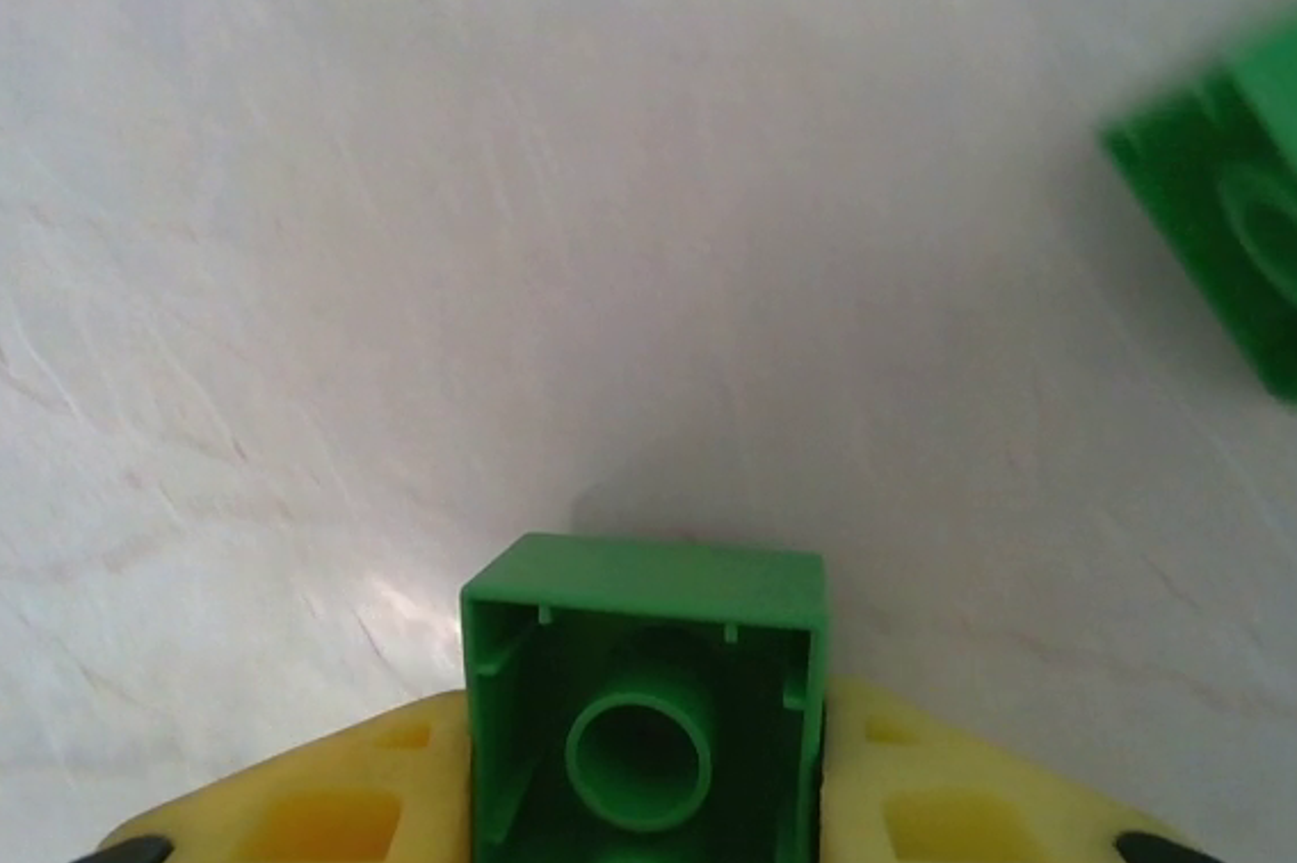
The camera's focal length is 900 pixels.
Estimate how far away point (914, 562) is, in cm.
9.3
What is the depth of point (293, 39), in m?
0.101
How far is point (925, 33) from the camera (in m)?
0.086
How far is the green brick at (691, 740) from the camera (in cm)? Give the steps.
True size ≈ 2.9 cm
Edges: (473, 740), (820, 740)
Apparent size = 820 - 473 = 347 px
Depth = focal length * true size / apparent size = 900 * 2.9 / 347 = 7.5 cm
